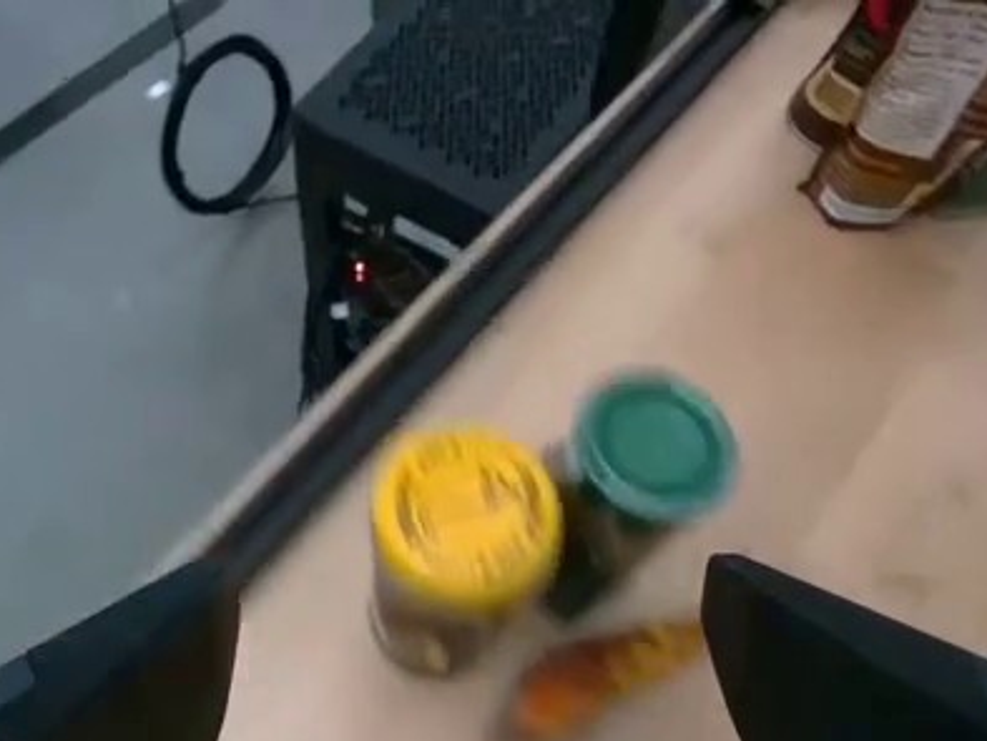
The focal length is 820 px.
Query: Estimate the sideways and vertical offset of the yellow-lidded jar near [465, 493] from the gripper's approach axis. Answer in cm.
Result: Right 0.7 cm / down 2.3 cm.
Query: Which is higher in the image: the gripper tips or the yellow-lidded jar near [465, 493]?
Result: The yellow-lidded jar near [465, 493].
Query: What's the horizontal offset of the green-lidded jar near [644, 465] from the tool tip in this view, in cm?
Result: Right 5.6 cm.
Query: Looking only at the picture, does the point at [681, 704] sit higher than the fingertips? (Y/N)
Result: N.
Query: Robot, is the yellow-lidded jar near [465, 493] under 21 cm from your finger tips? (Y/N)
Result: Y.
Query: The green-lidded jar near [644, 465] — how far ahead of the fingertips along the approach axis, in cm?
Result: About 10.7 cm.
